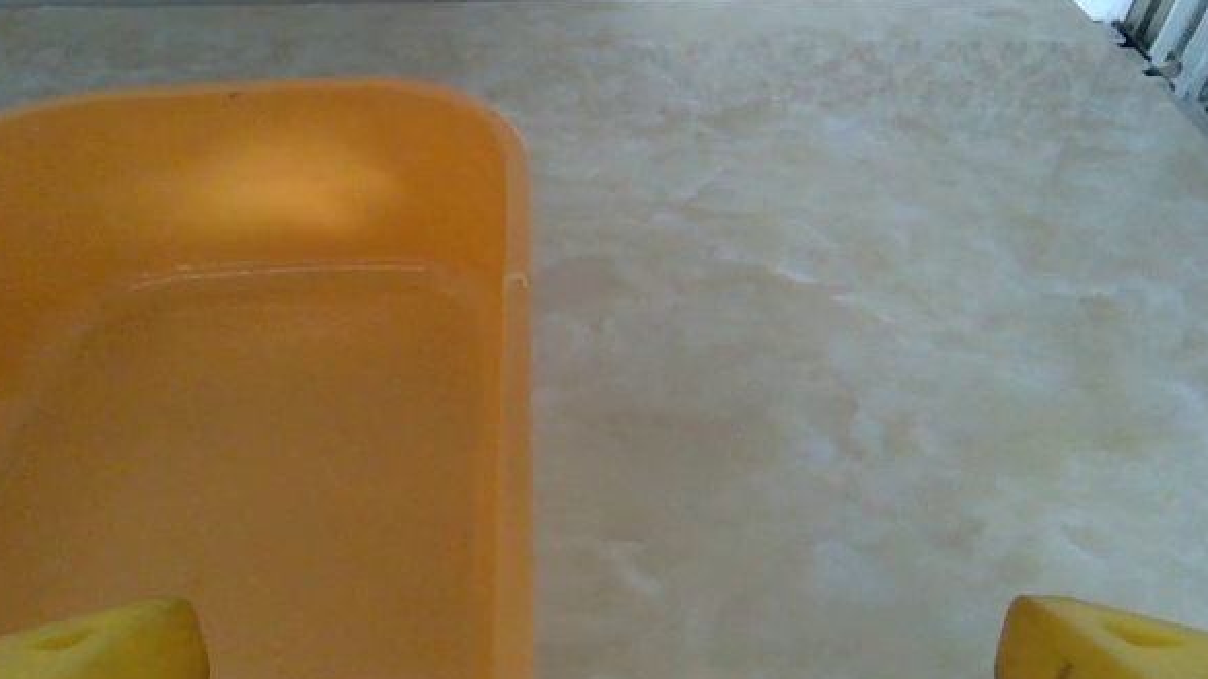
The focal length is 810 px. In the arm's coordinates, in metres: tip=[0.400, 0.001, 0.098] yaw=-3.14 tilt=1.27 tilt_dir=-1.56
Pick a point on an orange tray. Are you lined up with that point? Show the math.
Orange tray: pixel (250, 408)
Where the gripper would land if lowered straight down: below the picture
Offset right in the picture ≈ -0.100 m
Offset up in the picture ≈ 0.106 m
Picture right, in the arm's axes = (cos(yaw), sin(yaw)) = (cos(-3.14), sin(-3.14)) = (-1.000, -0.002)
Picture up, in the arm's axes = (-sin(yaw), cos(yaw)) = (0.002, -1.000)
Move = offset right * picture right + offset up * picture up = -0.100 * (-1.000, -0.002) + 0.106 * (0.002, -1.000) = (0.100, -0.106) m
Target = tip + move = (0.400, 0.001) + (0.100, -0.106) = (0.500, -0.105) m
Distance to move = sqrt(0.100^2 + (-0.106)^2) = 0.146 m
Lined up (within 0.02 m)? 0.146 >= 0.02, so no
